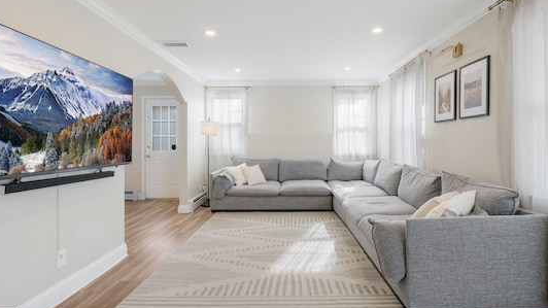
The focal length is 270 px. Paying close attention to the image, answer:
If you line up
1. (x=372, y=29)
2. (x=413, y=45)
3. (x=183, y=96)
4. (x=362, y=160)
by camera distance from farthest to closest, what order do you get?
(x=362, y=160), (x=183, y=96), (x=413, y=45), (x=372, y=29)

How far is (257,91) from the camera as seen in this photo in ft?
18.9

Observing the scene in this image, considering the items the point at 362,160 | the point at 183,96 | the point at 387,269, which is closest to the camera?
the point at 387,269

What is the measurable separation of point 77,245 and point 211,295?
1.21 meters

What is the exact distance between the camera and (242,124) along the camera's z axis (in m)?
5.76

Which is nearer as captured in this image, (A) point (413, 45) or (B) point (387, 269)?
(B) point (387, 269)

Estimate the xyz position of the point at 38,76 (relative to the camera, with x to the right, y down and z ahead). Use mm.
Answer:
(-1563, -518, 1865)

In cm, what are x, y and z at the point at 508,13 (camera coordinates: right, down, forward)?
(193, -116, 212)

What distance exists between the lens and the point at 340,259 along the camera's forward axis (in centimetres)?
281

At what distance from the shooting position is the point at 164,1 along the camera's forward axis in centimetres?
249

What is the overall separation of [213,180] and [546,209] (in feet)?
13.7

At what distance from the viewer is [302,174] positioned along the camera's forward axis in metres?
5.40

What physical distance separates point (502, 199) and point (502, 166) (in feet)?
1.48

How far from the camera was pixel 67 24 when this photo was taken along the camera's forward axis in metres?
2.22

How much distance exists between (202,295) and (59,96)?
1.84 metres

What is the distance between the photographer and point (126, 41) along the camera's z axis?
300 centimetres

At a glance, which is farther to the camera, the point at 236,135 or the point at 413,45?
the point at 236,135

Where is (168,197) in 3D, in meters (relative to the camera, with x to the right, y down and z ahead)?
(-2.24, 0.91, 5.95)

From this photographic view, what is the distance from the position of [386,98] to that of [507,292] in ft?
12.6

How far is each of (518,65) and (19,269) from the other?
12.7 ft

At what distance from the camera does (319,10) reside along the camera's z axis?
8.46 ft

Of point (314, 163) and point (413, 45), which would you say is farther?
point (314, 163)

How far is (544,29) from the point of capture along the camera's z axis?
1.82 metres
